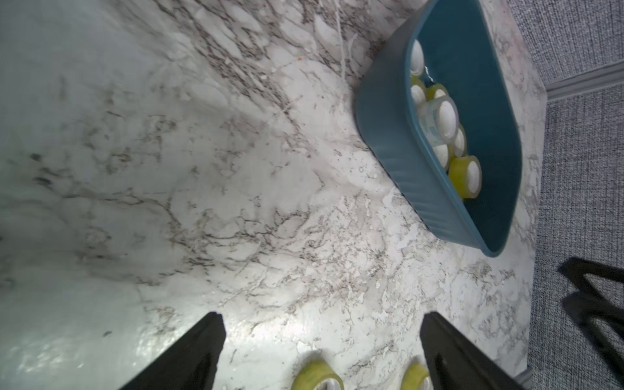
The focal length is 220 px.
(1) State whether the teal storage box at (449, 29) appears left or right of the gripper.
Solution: Right
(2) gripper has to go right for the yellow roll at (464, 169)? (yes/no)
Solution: Yes
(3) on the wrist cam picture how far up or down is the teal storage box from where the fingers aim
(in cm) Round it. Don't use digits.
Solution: Thirteen centimetres up
